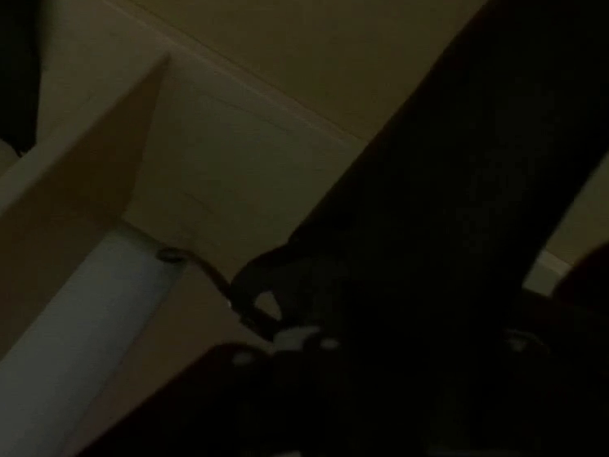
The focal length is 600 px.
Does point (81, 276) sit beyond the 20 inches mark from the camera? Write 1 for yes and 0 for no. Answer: 1
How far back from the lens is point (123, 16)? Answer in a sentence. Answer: The range from the camera to point (123, 16) is 19.7 inches.
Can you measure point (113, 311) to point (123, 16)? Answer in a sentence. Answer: From point (113, 311) to point (123, 16) it is 11.9 inches.
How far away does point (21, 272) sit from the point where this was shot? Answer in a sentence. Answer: The distance between the lens and point (21, 272) is 18.4 inches.
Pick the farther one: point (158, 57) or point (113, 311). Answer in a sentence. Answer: Of point (158, 57) and point (113, 311), the more distant from the viewpoint is point (113, 311).
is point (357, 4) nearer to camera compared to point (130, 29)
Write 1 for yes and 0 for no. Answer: 1
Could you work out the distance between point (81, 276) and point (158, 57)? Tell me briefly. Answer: Straight-line distance, point (81, 276) to point (158, 57): 10.4 inches.
